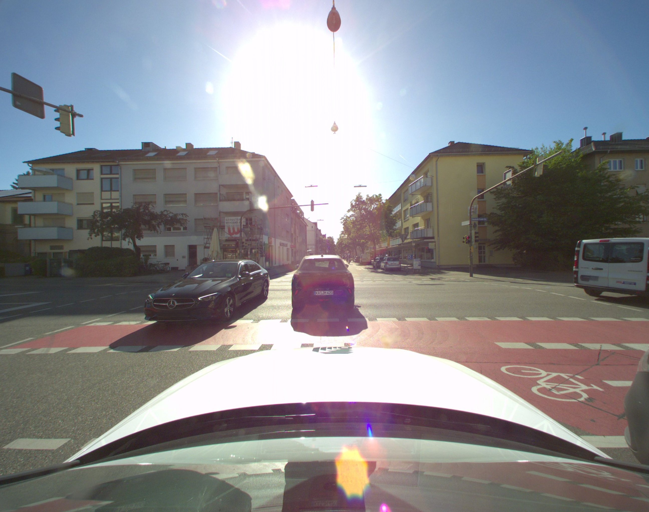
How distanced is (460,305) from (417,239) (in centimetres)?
2594

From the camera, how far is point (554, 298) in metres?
7.88

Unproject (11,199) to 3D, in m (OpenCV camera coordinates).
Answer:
(-36.04, -6.17, 27.58)

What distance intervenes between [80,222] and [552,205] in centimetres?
4717

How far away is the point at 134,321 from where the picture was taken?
6054 mm

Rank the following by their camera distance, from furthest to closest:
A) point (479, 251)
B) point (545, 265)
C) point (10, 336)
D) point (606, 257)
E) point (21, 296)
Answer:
1. point (479, 251)
2. point (545, 265)
3. point (21, 296)
4. point (606, 257)
5. point (10, 336)

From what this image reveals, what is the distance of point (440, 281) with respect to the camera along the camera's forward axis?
13607 mm

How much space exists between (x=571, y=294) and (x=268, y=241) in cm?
2526

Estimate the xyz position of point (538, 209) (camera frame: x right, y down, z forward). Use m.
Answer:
(17.19, -3.63, 19.91)

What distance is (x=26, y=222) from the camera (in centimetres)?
2717

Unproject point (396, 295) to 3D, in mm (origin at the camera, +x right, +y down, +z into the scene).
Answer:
(2420, 1449, 8657)

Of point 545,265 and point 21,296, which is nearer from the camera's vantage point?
point 21,296

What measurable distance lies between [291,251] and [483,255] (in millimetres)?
28272

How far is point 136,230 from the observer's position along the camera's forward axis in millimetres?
18477

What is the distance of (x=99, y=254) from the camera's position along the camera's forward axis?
66.5ft

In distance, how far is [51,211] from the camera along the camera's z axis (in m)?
25.6

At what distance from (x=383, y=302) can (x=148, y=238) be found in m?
28.9

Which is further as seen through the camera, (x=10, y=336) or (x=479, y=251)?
(x=479, y=251)

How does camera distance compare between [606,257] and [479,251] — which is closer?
[606,257]

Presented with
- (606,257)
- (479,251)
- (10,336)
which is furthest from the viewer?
(479,251)

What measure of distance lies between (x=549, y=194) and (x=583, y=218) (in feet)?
8.91

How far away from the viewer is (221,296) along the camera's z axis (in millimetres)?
5921

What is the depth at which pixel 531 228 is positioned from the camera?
20597 millimetres
